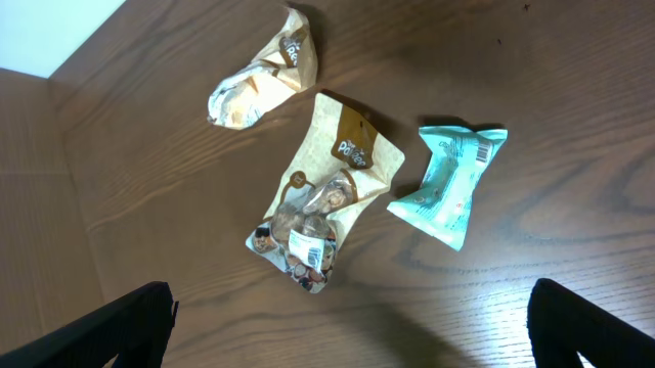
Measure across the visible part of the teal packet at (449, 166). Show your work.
Real size: about 11.3 cm
Edge pixels: (423, 230), (465, 127)
Apparent size = sqrt((465 - 423)^2 + (230 - 127)^2) = 111 px
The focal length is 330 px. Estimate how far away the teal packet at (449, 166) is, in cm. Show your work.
Depth = focal length * real size / apparent size = 330 * 11.3 / 111 = 33.6 cm
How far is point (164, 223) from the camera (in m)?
0.56
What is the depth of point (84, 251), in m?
0.64
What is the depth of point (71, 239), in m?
0.63
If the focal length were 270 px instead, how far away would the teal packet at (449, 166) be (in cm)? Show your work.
Depth = focal length * real size / apparent size = 270 * 11.3 / 111 = 27.5 cm
